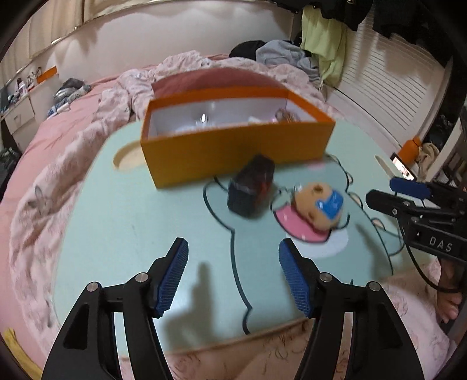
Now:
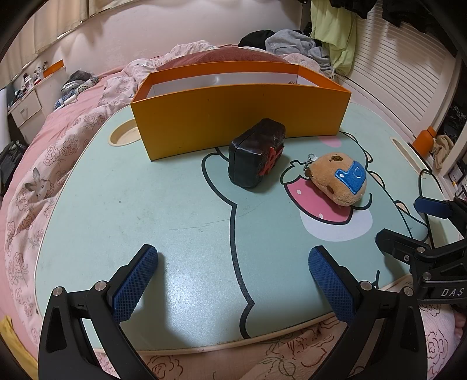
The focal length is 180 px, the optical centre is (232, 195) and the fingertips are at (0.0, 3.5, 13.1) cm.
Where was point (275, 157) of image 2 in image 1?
[266, 189]
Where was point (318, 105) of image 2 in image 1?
[304, 138]
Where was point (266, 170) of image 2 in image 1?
[258, 202]
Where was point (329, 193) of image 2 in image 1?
[310, 219]
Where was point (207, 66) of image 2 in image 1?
[203, 94]
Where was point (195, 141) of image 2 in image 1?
[196, 172]
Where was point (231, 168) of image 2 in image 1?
[230, 200]
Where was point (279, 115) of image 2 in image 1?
[270, 147]
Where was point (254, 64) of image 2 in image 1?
[247, 91]
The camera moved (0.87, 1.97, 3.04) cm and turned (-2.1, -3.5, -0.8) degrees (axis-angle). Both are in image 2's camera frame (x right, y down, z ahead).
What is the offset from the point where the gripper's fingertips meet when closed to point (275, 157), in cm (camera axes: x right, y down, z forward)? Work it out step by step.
Match in image 1: (266, 189)
Lens distortion: small
With the camera's turn undone = (266, 189) rotated by (2.1, 3.5, 0.8) degrees = (278, 183)
Parallax in y = 183 - 157 = 26 px
Pixels from centre = 183 - 195 = -12 px
Depth = (focal length · move down - pixels from centre · move ahead) / parallax = (180 · 1.97 - (-12) · 3.04) / 26 = (354.6 - (-36.48)) / 26 = 391.08 / 26 = 15.0 cm
Right of the camera ≈ 3.8 cm
Down from the camera ≈ -3.4 cm
From the fingertips = (right, down, depth) - fingertips = (3.8, -3.4, 15.0) - (0.0, 3.5, 13.1) = (3.8, -6.9, 1.9) cm
Would the fingertips close on that exact spot? no
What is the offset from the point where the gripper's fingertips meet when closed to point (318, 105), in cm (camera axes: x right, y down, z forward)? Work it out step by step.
Match in image 1: (304, 138)
Lens distortion: too large to triangulate
Depth ≈ 16.2 cm
Right of the camera ≈ 9.5 cm
Down from the camera ≈ -9.8 cm
From the fingertips = (right, down, depth) - fingertips = (9.5, -9.8, 16.2) - (0.0, 3.5, 13.1) = (9.5, -13.3, 3.1) cm
Would the fingertips close on that exact spot? no
